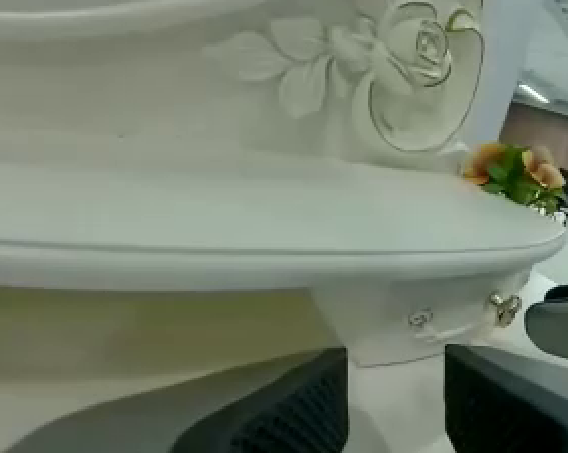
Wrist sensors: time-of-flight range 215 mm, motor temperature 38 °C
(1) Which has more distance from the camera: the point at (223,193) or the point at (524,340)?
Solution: the point at (524,340)
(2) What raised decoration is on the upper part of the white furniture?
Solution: A flower with leaves
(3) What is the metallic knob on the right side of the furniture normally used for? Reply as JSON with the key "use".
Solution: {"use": "pulling open a drawer"}
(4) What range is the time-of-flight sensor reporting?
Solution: The time-of-flight sensor is reporting a range of 215 mm.
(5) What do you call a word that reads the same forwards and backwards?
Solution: A palindrome
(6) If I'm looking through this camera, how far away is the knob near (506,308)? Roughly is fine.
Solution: 6 inches
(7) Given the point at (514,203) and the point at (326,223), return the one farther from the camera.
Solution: the point at (514,203)
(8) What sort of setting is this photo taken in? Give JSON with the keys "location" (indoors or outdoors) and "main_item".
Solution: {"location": "indoors", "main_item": "white furniture"}
